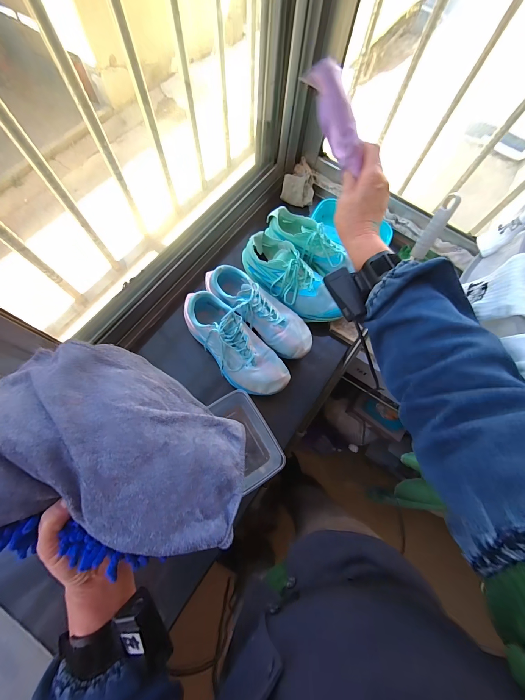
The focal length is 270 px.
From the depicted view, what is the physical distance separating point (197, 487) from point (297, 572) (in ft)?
0.824

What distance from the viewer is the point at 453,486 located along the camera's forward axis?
0.207 meters

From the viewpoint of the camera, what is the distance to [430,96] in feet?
2.163

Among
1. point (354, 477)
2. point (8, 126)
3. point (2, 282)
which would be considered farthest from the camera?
point (354, 477)

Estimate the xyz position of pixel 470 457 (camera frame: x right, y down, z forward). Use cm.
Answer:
(15.5, 8.0, 20.2)

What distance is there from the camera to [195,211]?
812 millimetres

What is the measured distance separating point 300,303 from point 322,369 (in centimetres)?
16.0

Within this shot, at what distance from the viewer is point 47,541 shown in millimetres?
240

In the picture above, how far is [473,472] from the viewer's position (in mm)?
197

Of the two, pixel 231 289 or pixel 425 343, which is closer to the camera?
pixel 425 343

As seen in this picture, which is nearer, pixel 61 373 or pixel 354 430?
pixel 61 373

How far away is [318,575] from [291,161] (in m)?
0.933

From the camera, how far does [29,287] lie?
60.3 centimetres

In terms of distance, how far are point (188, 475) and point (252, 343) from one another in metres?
0.341

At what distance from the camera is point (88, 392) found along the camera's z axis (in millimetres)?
257

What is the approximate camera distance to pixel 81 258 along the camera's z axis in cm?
63.9

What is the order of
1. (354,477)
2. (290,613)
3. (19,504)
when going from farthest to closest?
(354,477) → (290,613) → (19,504)

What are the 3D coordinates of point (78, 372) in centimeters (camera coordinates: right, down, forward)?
(-17.8, 2.2, 26.3)

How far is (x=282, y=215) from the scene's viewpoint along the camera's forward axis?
65.8 cm

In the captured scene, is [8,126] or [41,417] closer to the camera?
[41,417]

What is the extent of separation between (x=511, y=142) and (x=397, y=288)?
725 millimetres

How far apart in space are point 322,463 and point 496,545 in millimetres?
1512

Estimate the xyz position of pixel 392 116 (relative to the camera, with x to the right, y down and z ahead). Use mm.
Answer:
(344, -619, 719)
